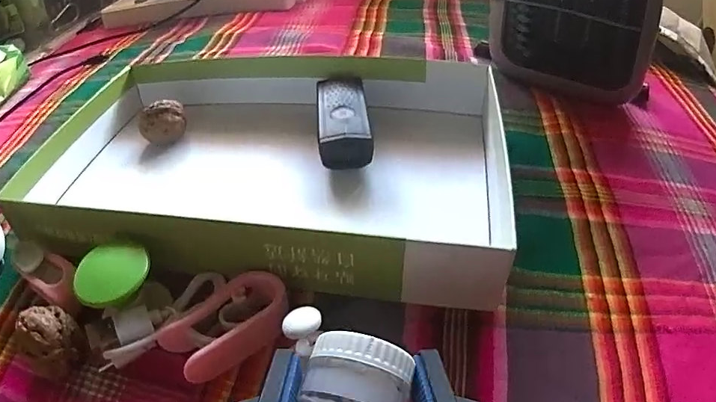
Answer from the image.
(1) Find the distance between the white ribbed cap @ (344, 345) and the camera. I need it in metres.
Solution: Approx. 0.109 metres.
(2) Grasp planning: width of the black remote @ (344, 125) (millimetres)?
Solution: Approx. 26 millimetres.
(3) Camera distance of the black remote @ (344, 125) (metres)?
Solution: Approx. 0.222 metres.
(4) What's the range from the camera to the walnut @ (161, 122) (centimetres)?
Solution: Approx. 24.8 centimetres.
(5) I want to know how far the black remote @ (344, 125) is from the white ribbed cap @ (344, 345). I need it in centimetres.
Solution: Approx. 14.1 centimetres.
